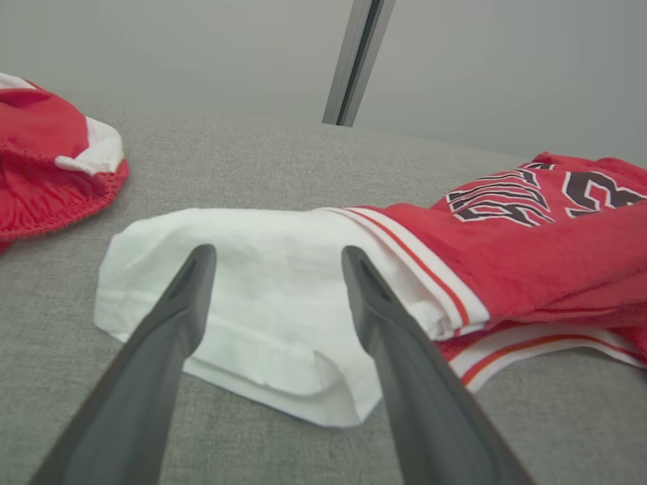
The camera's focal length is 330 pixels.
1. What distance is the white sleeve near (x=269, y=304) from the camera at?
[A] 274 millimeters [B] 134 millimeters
B
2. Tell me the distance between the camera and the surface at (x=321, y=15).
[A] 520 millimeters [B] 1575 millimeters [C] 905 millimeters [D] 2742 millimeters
A
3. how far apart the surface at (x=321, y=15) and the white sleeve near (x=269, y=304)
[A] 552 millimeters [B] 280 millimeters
A
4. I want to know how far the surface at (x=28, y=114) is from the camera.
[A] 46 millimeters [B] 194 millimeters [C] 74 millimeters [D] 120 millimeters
B
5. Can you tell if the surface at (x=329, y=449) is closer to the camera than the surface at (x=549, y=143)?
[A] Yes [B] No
A
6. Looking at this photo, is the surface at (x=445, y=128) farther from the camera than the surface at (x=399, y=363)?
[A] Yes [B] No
A
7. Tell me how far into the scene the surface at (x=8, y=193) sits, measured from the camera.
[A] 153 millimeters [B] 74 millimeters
A
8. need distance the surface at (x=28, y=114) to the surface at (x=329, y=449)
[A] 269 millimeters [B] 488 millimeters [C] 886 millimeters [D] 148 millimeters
A
